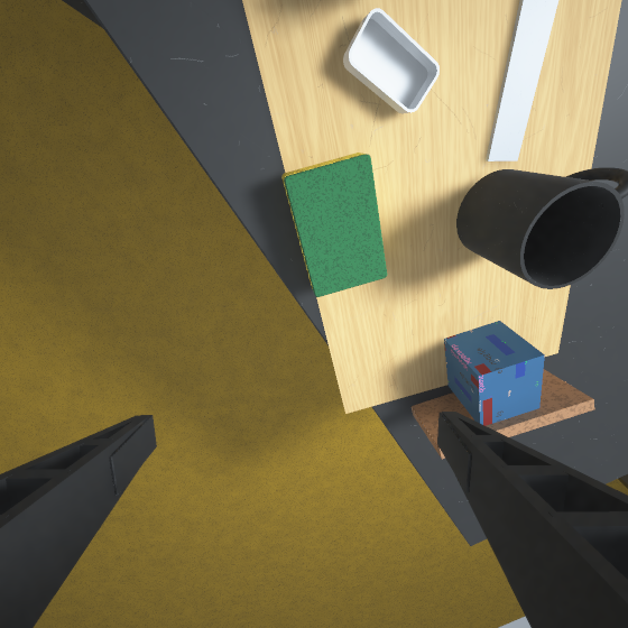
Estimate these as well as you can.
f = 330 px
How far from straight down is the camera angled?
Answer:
30°.
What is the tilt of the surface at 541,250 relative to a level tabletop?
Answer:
90°.
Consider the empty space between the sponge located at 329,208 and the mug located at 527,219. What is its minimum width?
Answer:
3.3 inches.
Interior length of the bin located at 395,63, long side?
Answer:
2.5 inches.
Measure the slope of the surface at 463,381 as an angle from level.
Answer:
90°.
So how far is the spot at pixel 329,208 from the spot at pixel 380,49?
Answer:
4.8 inches.
